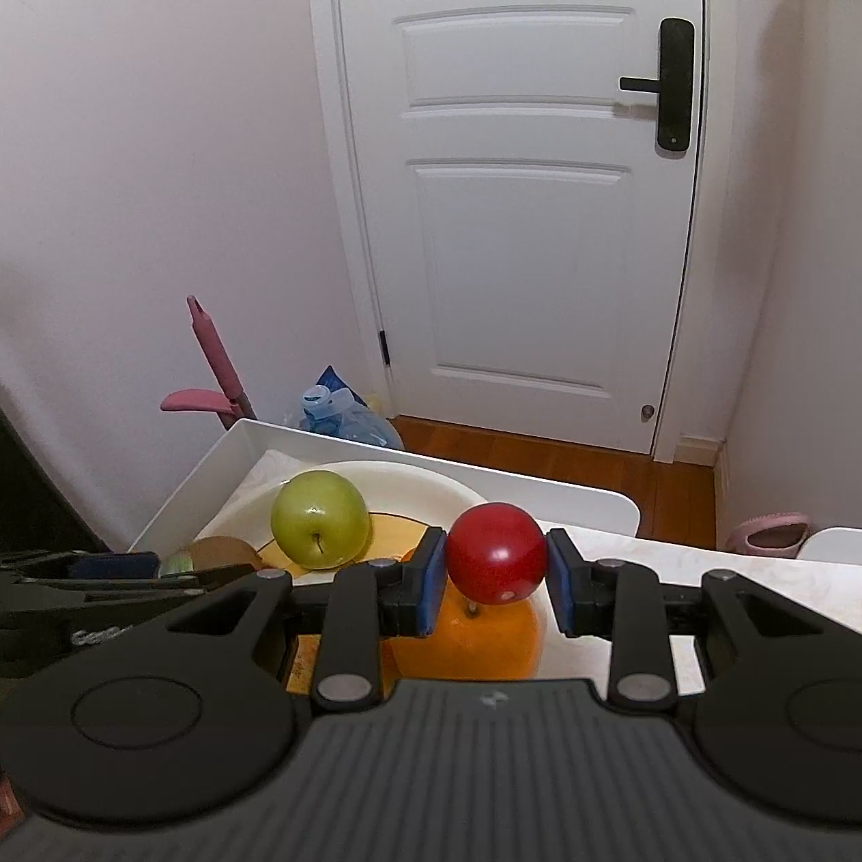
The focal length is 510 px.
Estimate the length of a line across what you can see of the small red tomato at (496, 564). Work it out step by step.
True span ≈ 2.8 cm
Endpoints: (496, 502), (496, 604)
Span in pixels = 604 - 502 = 102 px
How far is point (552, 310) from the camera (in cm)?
117.6
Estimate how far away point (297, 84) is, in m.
0.85
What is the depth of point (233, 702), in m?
0.05
